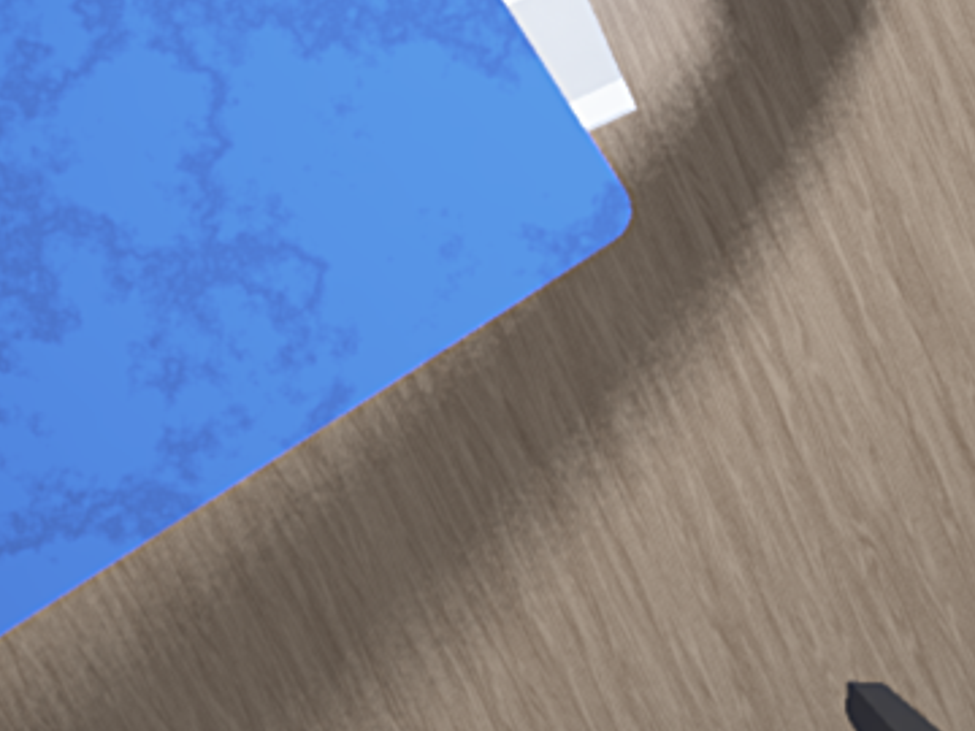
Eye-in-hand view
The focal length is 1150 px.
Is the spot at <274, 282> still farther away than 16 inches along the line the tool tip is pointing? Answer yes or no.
no
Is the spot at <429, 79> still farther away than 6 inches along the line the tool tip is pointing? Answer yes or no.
yes
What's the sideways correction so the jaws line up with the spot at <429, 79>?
26 millimeters to the right.
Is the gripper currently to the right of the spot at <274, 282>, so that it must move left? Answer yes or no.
yes
